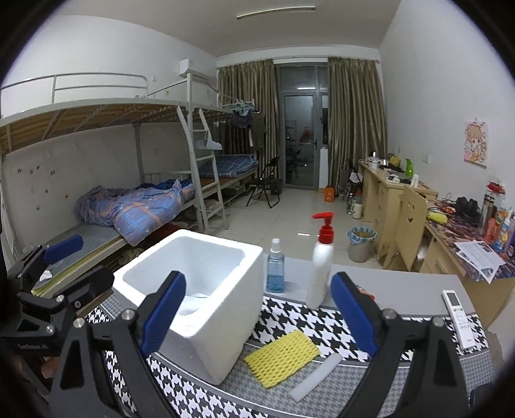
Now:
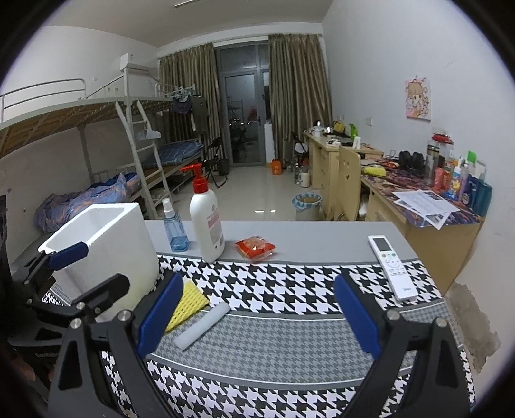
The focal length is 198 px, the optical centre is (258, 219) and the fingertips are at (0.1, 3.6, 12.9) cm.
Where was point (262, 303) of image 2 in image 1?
[367, 353]
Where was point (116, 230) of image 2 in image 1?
[242, 283]
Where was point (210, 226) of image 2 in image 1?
[324, 275]
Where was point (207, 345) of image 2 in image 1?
[321, 395]
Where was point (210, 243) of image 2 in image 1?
[320, 292]
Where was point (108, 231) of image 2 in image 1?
[237, 285]
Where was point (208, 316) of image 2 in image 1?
[322, 367]
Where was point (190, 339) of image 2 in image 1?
[306, 390]
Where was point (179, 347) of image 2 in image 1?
[294, 398]
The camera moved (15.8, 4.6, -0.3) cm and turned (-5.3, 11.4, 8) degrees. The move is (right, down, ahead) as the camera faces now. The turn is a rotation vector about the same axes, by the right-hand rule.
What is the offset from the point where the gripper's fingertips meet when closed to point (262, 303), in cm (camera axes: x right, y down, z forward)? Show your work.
Same point in image 1: (367, 353)
Lens distortion: too large to triangulate
Estimated depth ≈ 30.2 cm
Right of the camera ≈ 0.8 cm
Down from the camera ≈ 13.8 cm
Offset = (right, down, depth) − fingertips = (0.8, 13.8, 30.2) − (0.1, 3.6, 12.9) = (0.7, 10.2, 17.3) cm
Between the fingers? no
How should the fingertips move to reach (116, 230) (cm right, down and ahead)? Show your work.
Same point in image 1: (242, 283)
Lens distortion: too large to triangulate
Estimated depth ≈ 24.4 cm
Right of the camera ≈ -21.6 cm
Down from the camera ≈ 1.7 cm
Offset = (right, down, depth) − fingertips = (-21.6, 1.7, 24.4) − (0.1, 3.6, 12.9) = (-21.7, -1.9, 11.5) cm
Between the fingers? no
